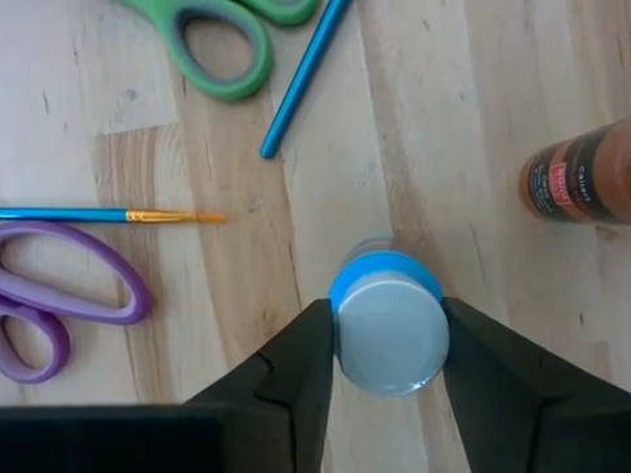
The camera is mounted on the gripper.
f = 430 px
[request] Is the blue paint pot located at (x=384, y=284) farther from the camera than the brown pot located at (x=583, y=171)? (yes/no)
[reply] no
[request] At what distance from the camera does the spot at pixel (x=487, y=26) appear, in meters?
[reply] 0.18
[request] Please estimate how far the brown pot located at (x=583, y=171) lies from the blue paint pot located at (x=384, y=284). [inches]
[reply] 3
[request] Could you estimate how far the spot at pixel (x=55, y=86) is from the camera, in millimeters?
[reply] 203
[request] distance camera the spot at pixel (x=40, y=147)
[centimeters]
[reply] 21
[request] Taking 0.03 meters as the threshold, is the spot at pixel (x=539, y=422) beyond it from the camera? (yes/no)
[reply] yes
